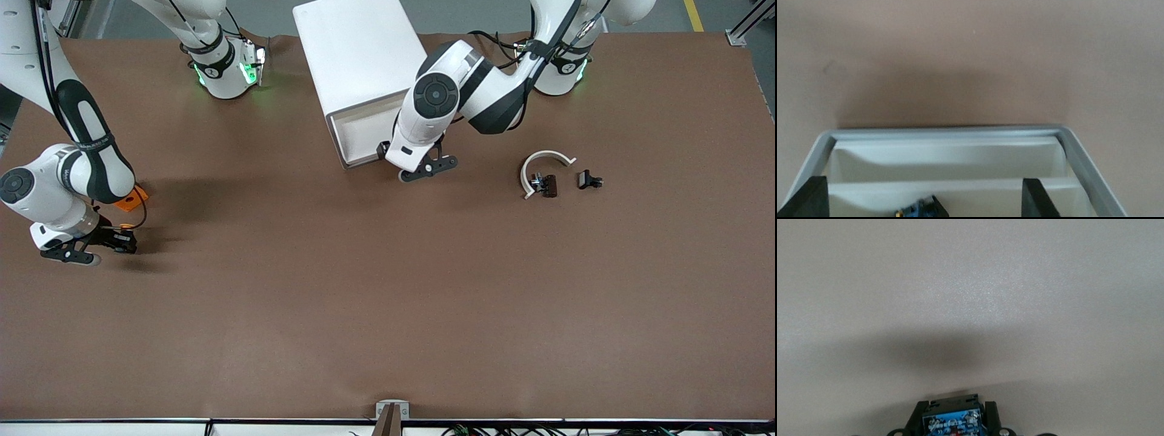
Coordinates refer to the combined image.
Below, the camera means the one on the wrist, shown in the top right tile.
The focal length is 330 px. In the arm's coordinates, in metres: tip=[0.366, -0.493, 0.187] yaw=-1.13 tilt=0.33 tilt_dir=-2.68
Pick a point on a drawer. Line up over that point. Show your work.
Drawer: pixel (953, 163)
Spot straight below the gripper: (933, 55)
Gap right in the picture ~ 0.018 m
Gap up in the picture ~ -0.124 m
Picture right, in the arm's axes = (cos(yaw), sin(yaw)) = (cos(-1.13), sin(-1.13)) = (0.427, -0.904)
Picture up, in the arm's axes = (-sin(yaw), cos(yaw)) = (0.904, 0.427)
Move = gap right * picture right + gap up * picture up = 0.018 * (0.427, -0.904) + (-0.124) * (0.904, 0.427) = (-0.104, -0.069) m
Target = tip + move = (0.366, -0.493) + (-0.104, -0.069) = (0.262, -0.562) m
Distance to move = sqrt((-0.104)**2 + (-0.069)**2) = 0.125 m
Lined up to begin with (within 0.02 m)? 0.125 >= 0.02, so no
